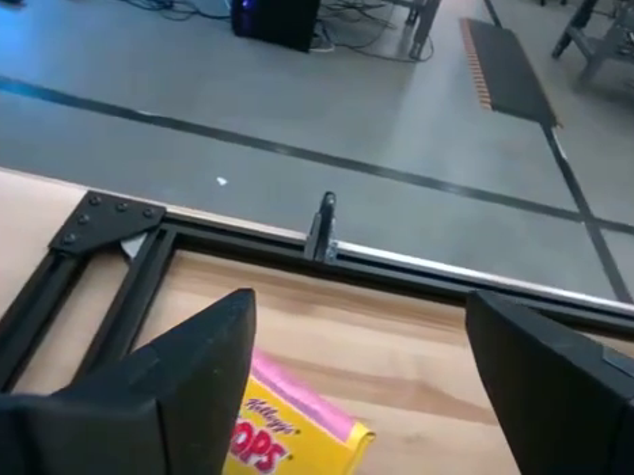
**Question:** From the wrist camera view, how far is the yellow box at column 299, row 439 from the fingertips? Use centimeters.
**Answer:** 7.6

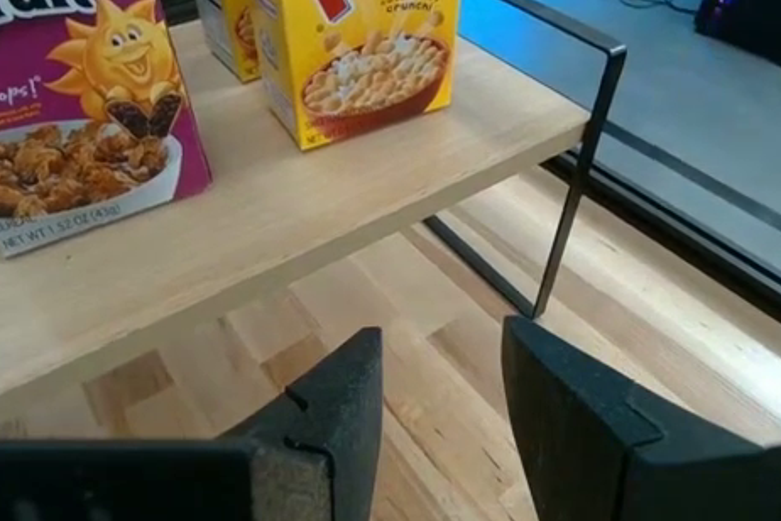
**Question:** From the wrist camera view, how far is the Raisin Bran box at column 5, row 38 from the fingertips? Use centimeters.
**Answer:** 14.0

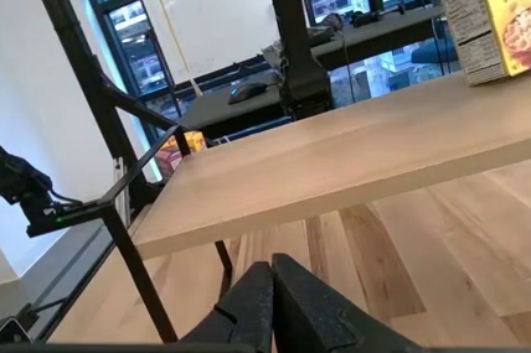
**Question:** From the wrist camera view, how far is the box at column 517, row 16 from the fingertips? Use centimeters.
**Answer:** 27.0

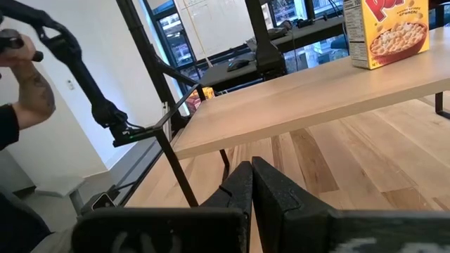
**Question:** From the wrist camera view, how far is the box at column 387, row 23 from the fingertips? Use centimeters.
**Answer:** 26.2

